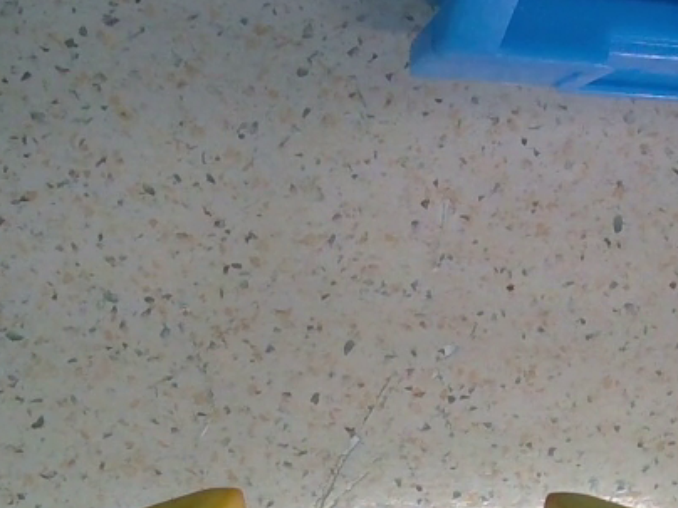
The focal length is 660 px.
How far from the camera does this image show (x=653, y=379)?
211 millimetres

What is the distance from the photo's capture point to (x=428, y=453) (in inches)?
8.04

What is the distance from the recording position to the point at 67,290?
0.188m

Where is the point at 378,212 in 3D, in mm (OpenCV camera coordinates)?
(12, -12, 197)

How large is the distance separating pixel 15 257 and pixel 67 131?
1.48 inches

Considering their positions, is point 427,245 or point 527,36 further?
point 427,245

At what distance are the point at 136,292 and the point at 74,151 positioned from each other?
42 mm

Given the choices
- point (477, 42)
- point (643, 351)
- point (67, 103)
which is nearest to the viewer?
point (477, 42)

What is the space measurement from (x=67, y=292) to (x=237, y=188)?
5.6cm

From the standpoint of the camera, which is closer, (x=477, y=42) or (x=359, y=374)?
(x=477, y=42)

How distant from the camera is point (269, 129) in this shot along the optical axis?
19.1 cm

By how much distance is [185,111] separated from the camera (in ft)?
0.618

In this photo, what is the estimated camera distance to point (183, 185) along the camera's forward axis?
0.623 feet

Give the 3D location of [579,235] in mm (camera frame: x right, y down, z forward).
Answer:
(77, -6, 205)

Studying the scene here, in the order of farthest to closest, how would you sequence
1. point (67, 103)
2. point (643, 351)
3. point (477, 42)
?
1. point (643, 351)
2. point (67, 103)
3. point (477, 42)

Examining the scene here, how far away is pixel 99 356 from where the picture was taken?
0.191m

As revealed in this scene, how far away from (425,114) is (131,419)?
0.410ft

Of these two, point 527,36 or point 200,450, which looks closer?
point 527,36

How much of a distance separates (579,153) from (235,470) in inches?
5.70

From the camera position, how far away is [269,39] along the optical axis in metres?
0.190

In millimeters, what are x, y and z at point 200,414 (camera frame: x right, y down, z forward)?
(-41, 48, 195)

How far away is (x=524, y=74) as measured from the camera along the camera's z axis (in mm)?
154

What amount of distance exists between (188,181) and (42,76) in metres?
0.047
